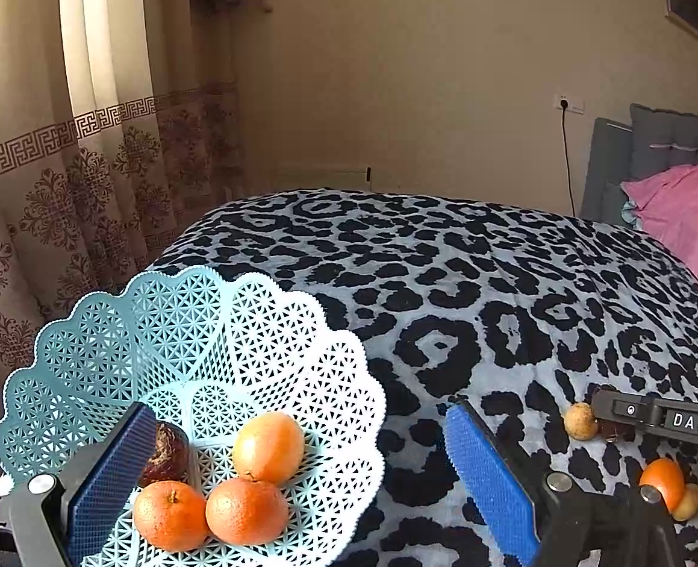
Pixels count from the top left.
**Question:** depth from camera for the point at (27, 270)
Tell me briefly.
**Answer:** Roughly 43.2 centimetres.

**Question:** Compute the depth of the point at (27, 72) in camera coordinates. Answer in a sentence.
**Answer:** It's 32.8 centimetres away.

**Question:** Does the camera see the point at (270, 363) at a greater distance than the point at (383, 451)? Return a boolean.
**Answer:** true

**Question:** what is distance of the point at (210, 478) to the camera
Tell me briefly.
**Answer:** 17.8 centimetres or so.

